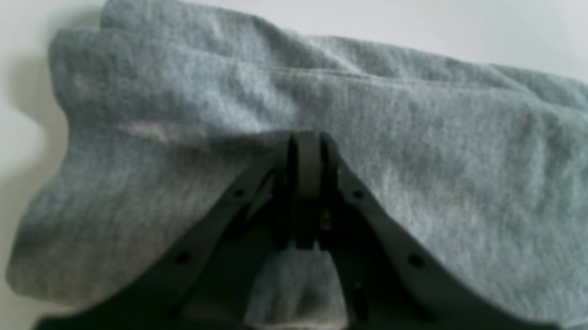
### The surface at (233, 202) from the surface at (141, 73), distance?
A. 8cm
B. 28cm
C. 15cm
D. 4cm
A

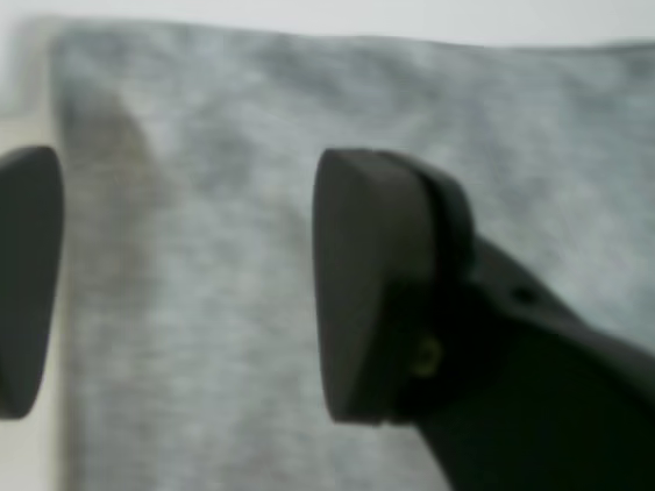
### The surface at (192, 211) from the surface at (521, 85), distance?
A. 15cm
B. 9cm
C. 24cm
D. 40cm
B

